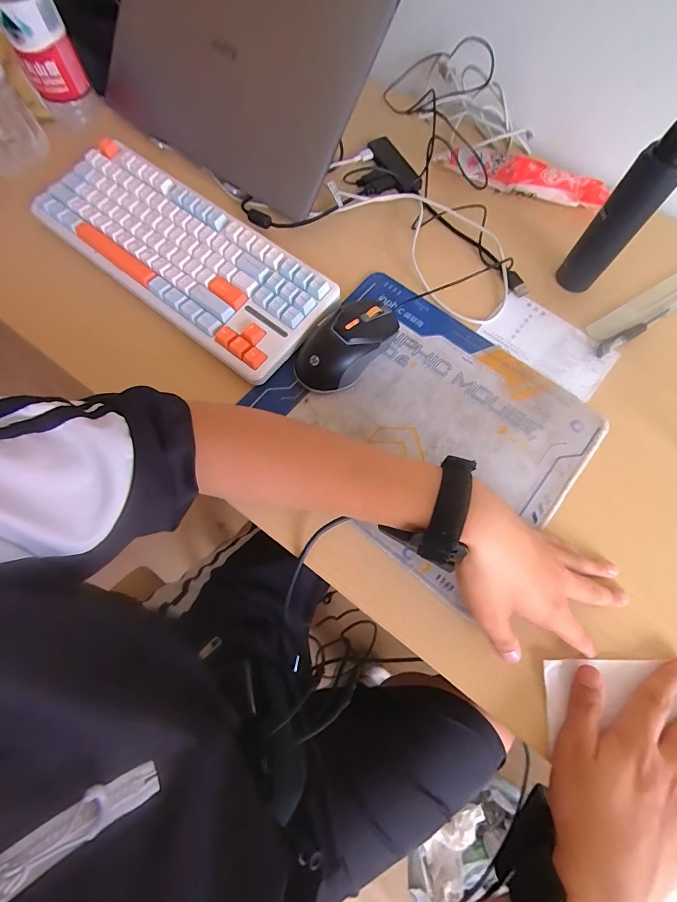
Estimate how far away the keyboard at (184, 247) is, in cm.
41.1
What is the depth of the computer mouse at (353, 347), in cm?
38.1
